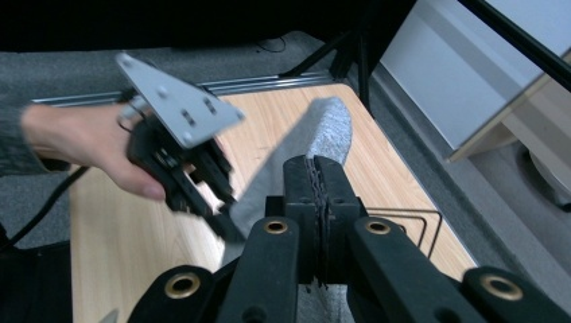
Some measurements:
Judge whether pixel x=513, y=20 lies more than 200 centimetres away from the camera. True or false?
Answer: false
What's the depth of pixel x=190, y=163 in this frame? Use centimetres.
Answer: around 27.0 centimetres
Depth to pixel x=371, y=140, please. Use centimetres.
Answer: around 63.5 centimetres
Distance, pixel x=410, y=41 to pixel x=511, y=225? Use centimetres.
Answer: around 104.2 centimetres
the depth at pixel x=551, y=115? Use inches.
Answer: around 44.1 inches
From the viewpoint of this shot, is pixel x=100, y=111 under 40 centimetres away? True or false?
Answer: true
